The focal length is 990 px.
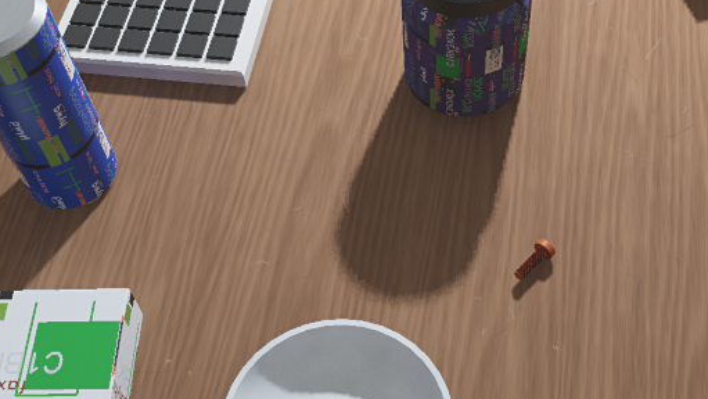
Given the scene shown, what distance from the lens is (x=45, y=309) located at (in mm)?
499

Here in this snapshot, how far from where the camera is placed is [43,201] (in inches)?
22.12

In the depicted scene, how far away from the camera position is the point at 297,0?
65.1 centimetres

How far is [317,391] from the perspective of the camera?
0.491 metres

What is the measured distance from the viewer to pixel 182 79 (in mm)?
614

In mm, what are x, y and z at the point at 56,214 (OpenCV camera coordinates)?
(-170, 8, 569)

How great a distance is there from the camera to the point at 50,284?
54.2cm

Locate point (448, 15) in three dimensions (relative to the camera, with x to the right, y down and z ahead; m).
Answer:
(0.049, -0.096, 0.518)

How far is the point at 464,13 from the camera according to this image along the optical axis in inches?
20.23

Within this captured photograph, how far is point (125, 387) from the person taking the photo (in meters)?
0.493

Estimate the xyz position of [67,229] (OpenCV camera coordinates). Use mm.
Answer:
(-162, 17, 562)

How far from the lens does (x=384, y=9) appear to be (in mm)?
641
